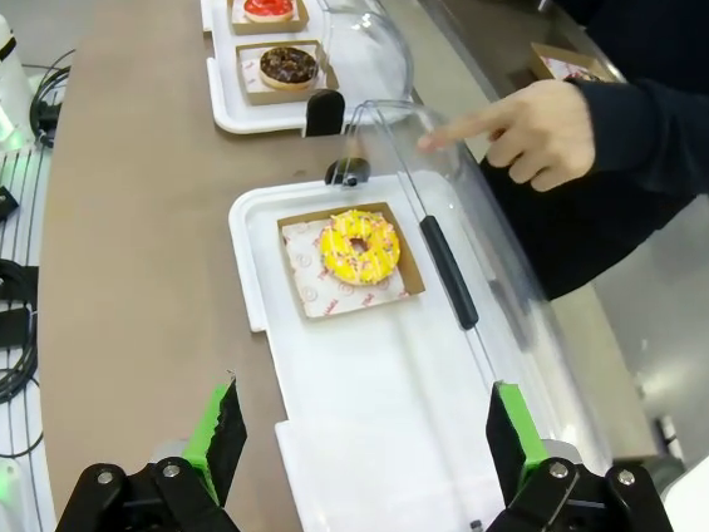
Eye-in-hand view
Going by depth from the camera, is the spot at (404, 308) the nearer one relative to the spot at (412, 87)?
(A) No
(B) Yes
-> (B)
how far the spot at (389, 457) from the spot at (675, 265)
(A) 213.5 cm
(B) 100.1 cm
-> (A)
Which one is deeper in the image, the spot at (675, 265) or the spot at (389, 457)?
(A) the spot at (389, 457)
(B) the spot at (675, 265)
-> (B)
